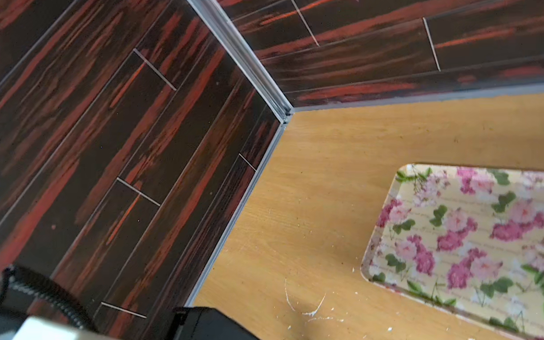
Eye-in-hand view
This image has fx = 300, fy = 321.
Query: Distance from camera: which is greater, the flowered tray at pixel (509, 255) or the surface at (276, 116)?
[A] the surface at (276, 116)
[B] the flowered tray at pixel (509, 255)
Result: A
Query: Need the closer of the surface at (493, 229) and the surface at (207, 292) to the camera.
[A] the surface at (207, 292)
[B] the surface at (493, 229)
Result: B
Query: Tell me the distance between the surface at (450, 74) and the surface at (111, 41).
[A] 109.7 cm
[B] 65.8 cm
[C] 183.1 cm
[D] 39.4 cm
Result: B
